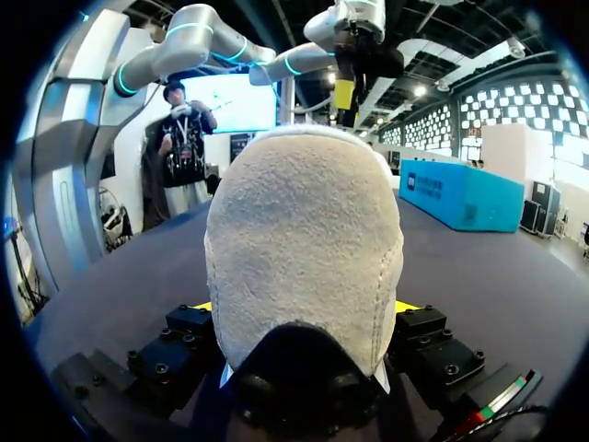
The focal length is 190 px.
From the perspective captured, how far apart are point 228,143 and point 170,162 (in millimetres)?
3330

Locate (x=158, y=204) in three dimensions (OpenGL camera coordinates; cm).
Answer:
(-206.1, 29.7, -209.7)

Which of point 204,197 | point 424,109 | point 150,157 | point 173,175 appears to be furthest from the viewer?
point 424,109

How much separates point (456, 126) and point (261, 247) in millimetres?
7521

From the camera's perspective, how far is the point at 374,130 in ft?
20.904

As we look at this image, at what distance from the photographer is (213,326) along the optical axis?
0.077 meters

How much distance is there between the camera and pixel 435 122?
523.5 cm

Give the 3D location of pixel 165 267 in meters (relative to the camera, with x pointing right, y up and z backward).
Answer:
(-0.176, -0.051, -0.189)

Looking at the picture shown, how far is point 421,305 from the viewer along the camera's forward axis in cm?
14.5

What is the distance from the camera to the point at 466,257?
0.722ft

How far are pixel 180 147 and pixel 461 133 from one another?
288.30 inches

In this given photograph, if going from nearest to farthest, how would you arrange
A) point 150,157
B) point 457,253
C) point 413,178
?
point 457,253 < point 413,178 < point 150,157

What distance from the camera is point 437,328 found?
0.210ft

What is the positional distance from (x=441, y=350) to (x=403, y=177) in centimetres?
66.6

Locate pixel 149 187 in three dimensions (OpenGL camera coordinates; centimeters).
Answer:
(-225.4, 55.6, -204.6)

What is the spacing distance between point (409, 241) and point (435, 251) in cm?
4.8

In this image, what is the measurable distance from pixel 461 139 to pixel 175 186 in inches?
292.22

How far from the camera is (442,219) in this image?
0.377m

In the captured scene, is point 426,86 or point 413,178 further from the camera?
point 426,86

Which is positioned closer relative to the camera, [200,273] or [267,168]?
[267,168]

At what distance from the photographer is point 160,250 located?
22.6 centimetres

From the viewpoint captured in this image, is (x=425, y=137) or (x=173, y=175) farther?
(x=425, y=137)

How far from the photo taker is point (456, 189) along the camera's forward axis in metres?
0.321
